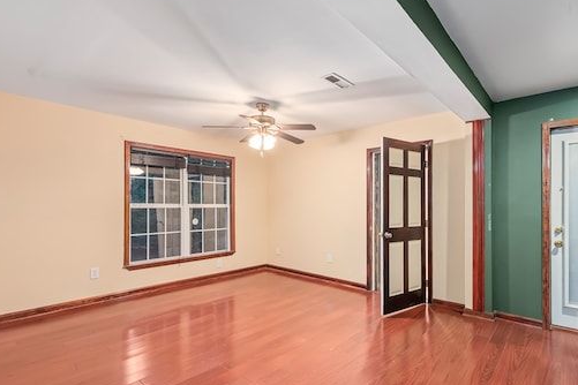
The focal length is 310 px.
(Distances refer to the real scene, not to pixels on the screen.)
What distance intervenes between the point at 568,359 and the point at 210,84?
4.01 meters

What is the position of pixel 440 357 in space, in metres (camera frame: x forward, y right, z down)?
(2.49, 1.28, 1.40)

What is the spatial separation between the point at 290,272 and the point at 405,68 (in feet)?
13.7

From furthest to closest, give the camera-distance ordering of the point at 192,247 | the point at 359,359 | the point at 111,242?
the point at 192,247
the point at 111,242
the point at 359,359

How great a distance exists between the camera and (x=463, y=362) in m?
2.40

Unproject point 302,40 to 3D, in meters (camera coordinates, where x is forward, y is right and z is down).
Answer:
(2.31, 0.11, -1.09)

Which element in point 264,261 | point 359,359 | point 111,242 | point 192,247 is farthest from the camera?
point 264,261

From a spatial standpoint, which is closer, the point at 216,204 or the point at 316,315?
the point at 316,315

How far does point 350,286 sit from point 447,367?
242 centimetres

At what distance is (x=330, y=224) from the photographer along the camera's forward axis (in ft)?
16.8

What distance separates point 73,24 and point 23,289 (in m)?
3.03

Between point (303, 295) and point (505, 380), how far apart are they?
260 cm

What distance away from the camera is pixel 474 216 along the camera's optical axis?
3.47 meters

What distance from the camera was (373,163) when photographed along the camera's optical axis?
4705 mm

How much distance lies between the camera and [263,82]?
9.96 feet

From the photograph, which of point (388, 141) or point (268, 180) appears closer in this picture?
point (388, 141)

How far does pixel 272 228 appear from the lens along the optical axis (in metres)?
6.08

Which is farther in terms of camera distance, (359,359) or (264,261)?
(264,261)

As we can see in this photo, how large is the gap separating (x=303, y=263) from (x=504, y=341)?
10.6ft

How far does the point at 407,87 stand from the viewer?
3.11 meters

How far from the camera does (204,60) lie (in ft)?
8.69

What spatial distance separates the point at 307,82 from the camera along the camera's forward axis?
3026mm

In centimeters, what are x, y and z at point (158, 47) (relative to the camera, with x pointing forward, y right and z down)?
(248, -99, -109)
